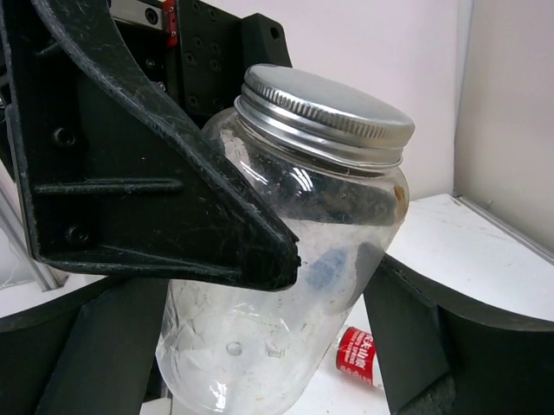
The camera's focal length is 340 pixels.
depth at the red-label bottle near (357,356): 18 inches.
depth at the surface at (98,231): 4 inches.
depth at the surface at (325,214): 4 inches.
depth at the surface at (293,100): 3 inches.
